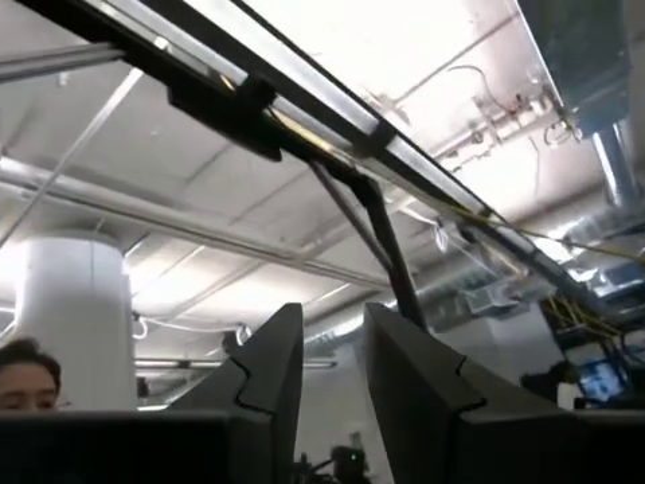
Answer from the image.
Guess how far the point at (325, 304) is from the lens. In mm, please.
4064 mm
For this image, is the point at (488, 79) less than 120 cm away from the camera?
no
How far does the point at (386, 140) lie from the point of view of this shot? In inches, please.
59.4 in
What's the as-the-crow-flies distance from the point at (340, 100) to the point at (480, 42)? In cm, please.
115.6 cm
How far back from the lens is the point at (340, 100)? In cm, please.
130.4 cm
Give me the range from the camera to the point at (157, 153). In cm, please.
214.5 cm
